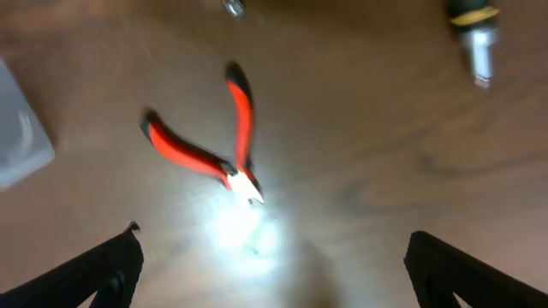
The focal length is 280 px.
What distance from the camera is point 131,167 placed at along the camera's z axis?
22.2 cm

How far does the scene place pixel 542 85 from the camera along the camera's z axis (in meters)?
0.229

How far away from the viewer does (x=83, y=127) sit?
0.210 m

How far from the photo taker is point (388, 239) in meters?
0.261

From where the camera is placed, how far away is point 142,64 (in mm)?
201

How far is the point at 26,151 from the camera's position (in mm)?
210

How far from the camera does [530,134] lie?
9.49 inches

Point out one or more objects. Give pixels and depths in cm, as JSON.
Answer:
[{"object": "yellow-and-black handle", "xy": [473, 20], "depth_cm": 19.0}]

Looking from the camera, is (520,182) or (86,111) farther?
(520,182)

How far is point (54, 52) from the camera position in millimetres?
194

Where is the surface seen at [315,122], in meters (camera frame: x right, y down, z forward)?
(0.035, -0.024, 0.223)

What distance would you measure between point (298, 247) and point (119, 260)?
0.196 meters

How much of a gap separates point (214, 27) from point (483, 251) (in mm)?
322

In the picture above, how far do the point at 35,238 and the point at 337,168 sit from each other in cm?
26.2

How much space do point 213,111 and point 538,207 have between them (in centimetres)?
31.5

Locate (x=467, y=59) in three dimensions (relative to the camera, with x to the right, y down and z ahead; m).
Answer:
(0.155, -0.074, 0.218)

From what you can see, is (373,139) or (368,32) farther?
(373,139)

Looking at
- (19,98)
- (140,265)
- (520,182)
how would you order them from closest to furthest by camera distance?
(140,265), (19,98), (520,182)
